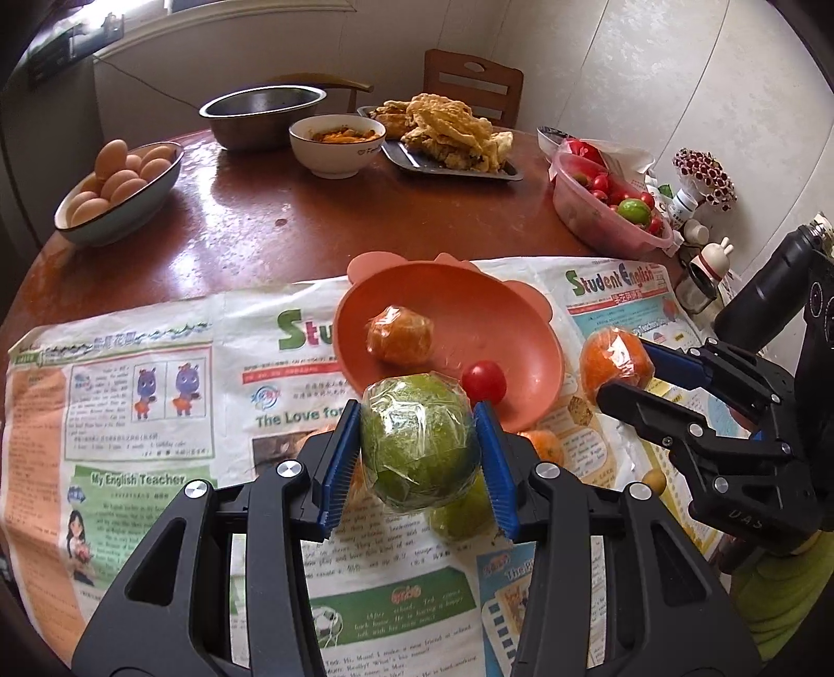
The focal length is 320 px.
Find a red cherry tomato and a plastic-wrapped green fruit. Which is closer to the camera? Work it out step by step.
Red cherry tomato: at (484, 379), depth ≈ 19.2 cm
Plastic-wrapped green fruit: at (419, 443), depth ≈ 9.6 cm
Compare the depths: 9.6 < 19.2
Closer: plastic-wrapped green fruit
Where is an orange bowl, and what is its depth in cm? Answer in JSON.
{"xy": [484, 306], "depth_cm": 24.8}
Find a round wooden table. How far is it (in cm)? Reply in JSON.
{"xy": [260, 228], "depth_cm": 27.0}
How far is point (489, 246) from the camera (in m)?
0.320
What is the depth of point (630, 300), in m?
0.326
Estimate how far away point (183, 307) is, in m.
0.195
